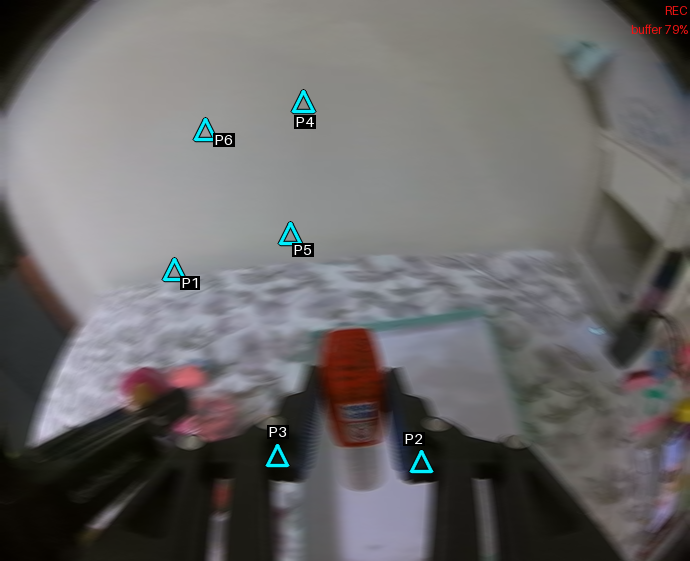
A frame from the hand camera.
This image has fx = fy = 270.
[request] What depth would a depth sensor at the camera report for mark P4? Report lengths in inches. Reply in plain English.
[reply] The depth is 12.5 in.
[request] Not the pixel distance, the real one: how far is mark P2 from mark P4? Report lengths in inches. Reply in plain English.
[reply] Around 17.6 in.
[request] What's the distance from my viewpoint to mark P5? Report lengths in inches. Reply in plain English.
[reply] Maybe 18.7 in.
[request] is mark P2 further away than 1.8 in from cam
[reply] yes
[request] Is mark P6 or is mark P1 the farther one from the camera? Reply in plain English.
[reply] Mark P1 is the more distant one.
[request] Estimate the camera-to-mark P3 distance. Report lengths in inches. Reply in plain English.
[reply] Mark P3 sits about 2.6 in away.
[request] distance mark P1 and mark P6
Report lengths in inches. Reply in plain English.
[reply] Looks like 14.0 in.
